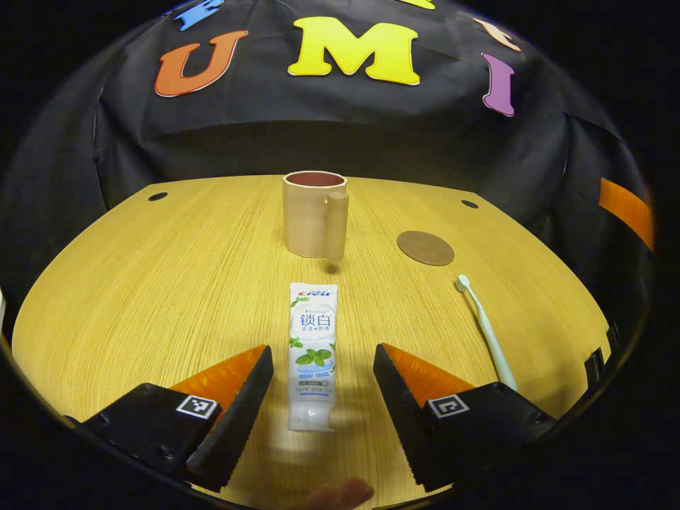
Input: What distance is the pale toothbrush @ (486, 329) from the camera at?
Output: Approximately 188 millimeters.
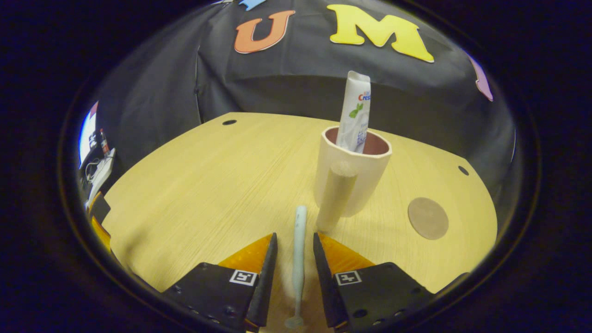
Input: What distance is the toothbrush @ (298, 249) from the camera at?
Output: Approximately 137 millimeters.
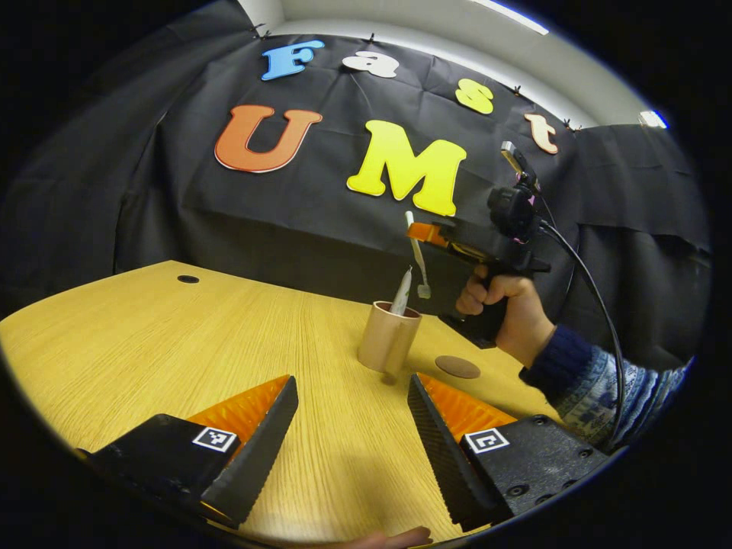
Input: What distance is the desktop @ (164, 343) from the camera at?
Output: Approximately 211 millimeters.
